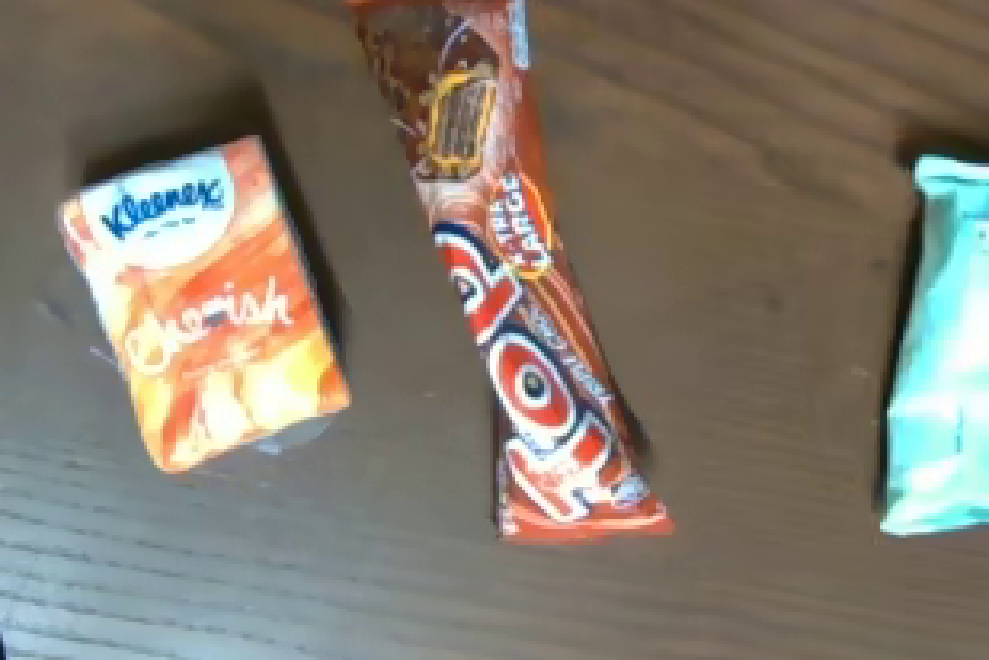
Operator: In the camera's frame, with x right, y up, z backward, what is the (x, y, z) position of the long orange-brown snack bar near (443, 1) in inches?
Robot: (-0.6, 3.2, -10.9)
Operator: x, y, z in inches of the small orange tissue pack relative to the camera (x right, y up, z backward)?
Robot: (-3.1, 0.7, -10.1)
